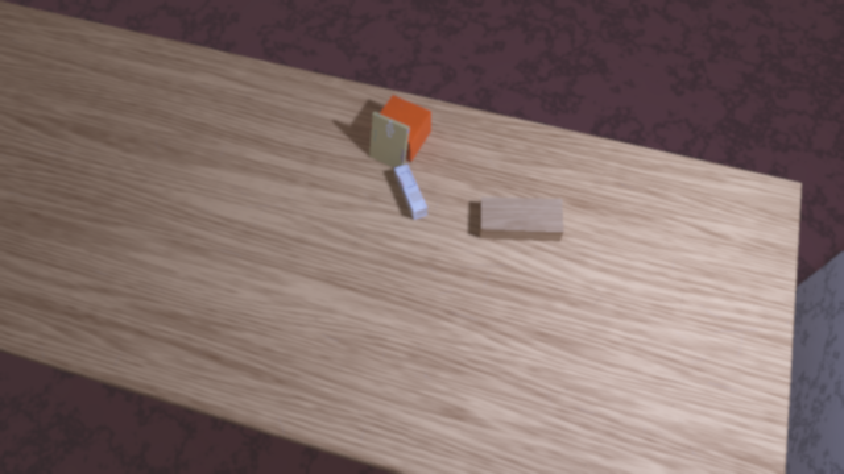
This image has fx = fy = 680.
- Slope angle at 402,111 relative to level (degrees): 0
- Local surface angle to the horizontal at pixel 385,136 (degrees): 74
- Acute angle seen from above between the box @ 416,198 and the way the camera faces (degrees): 20
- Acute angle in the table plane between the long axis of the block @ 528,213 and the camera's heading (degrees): 86
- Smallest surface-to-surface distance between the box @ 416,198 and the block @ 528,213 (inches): 3
